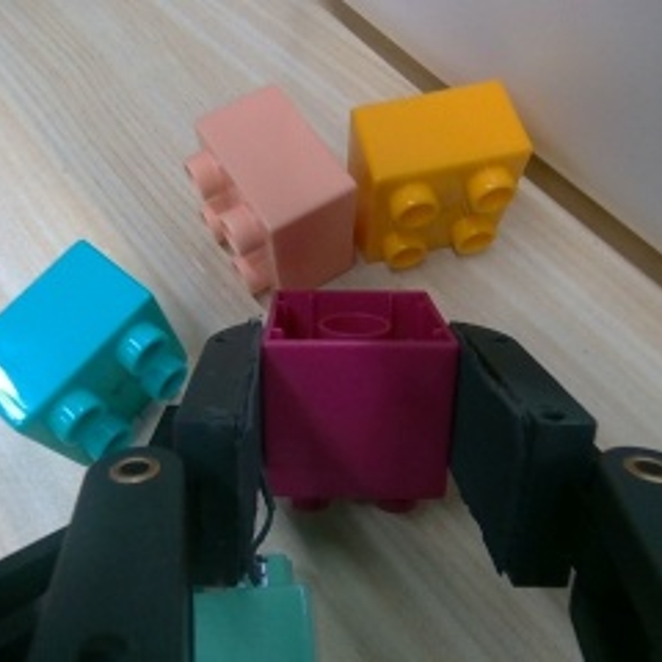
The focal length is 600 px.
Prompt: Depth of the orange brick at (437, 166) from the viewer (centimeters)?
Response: about 11.3 cm

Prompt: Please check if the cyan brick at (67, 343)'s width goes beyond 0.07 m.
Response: no

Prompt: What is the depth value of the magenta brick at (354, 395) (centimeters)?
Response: about 9.1 cm

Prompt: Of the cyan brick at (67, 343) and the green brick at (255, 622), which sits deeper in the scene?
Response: the cyan brick

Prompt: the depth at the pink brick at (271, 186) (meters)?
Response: about 0.112 m

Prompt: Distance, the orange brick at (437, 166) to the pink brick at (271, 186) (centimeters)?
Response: about 3.1 cm

